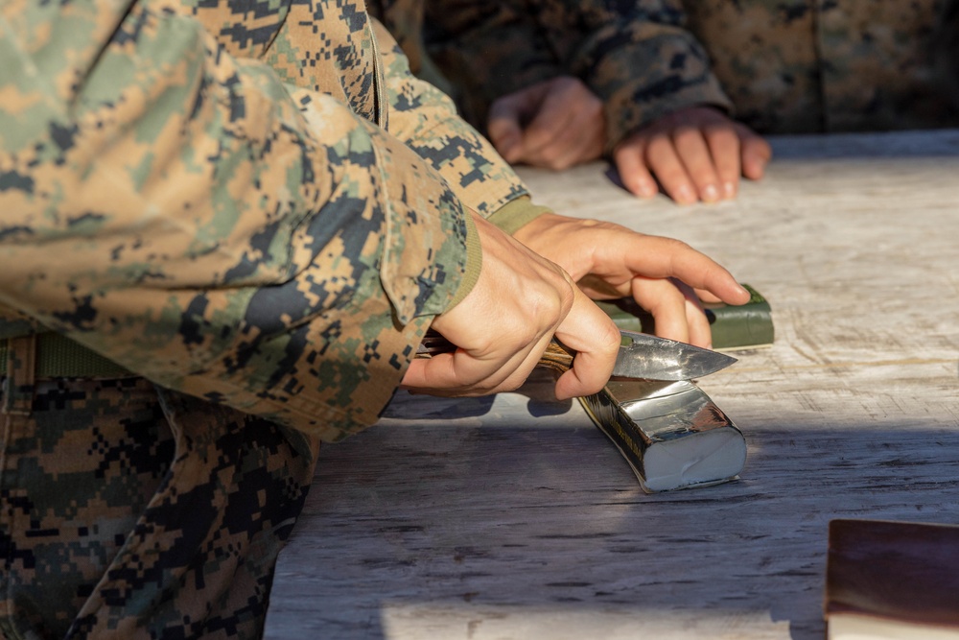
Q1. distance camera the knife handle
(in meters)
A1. About 0.960 m.

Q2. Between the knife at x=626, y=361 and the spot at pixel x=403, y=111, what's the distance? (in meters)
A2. About 0.279 m.

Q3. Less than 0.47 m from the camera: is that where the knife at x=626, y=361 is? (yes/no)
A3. No.

